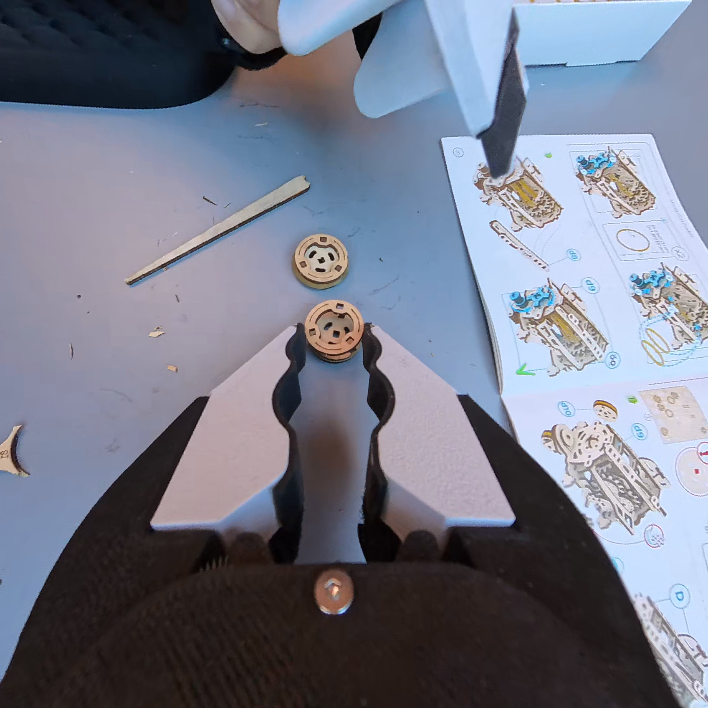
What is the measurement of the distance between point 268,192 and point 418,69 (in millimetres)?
88

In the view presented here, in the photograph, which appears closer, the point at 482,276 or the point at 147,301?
the point at 147,301

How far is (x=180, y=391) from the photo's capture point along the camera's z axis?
14.8 cm

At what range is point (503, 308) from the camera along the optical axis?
175 mm

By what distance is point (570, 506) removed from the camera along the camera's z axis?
0.222 ft

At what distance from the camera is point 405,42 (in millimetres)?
130

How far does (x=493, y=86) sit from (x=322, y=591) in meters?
0.112

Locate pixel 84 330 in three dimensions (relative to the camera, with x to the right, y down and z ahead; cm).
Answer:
(-12.3, -1.0, 14.8)

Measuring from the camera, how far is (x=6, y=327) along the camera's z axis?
14.3 centimetres

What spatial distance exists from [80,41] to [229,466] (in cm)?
22.8

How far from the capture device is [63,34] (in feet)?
0.532

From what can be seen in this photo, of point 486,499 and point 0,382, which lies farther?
point 0,382

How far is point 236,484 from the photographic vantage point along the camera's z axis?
0.069m

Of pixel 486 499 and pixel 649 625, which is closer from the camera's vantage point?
pixel 486 499

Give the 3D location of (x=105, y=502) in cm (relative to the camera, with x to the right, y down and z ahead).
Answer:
(-4.9, 3.0, 6.4)

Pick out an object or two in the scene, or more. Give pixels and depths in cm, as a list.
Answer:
- thin wooden strip (216, 231): 16.6 cm
- grey table (69, 173): 16.5 cm
- open instruction booklet (589, 303): 18.3 cm

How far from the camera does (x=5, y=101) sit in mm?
169

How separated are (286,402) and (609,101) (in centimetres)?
28.9
